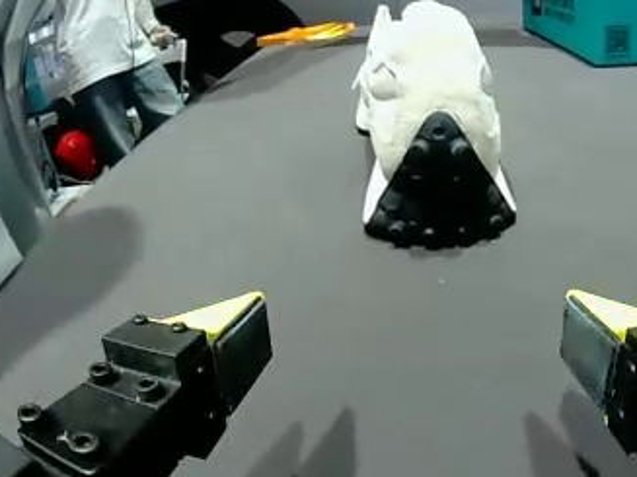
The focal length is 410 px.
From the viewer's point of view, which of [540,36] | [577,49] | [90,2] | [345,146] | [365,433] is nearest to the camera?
[365,433]

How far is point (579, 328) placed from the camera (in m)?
0.085

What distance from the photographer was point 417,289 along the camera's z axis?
206mm

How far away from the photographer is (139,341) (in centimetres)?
8.4

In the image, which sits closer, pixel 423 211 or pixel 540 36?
pixel 423 211

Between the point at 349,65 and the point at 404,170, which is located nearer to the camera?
the point at 404,170

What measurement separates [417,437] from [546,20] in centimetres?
72.6

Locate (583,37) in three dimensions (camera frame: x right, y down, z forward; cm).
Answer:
(37.3, -28.0, 45.0)

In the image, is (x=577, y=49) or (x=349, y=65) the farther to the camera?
(x=349, y=65)

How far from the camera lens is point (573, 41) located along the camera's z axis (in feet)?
1.594

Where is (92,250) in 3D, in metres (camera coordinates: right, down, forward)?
(-0.184, 0.019, 0.301)

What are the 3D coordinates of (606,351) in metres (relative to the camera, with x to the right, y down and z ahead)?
(0.058, 0.027, 0.070)

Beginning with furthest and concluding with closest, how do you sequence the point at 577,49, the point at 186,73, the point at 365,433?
1. the point at 186,73
2. the point at 577,49
3. the point at 365,433

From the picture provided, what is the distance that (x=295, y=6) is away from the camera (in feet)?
7.967

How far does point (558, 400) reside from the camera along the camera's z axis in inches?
5.24

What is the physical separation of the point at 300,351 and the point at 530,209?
16.3cm

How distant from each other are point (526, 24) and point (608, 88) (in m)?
0.424

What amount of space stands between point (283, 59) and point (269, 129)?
414 millimetres

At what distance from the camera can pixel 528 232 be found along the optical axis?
217mm

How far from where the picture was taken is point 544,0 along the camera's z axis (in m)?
0.558

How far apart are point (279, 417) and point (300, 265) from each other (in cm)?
9.9

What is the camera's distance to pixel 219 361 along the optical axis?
9.8 centimetres

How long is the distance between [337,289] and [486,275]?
0.077 metres
